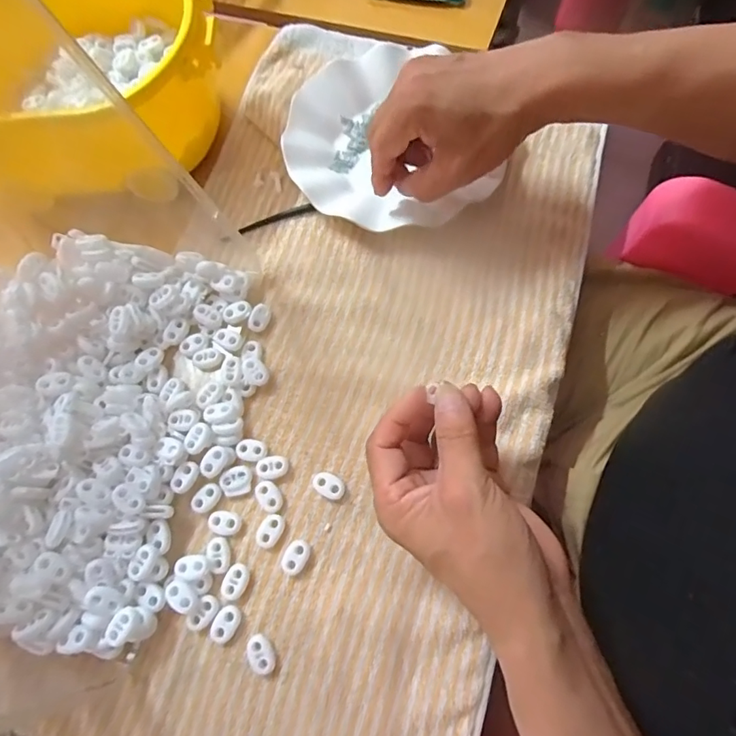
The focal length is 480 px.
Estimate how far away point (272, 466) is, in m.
0.332
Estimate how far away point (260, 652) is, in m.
0.294
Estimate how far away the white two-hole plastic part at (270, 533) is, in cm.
32.1
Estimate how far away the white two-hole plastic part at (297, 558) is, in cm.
31.4
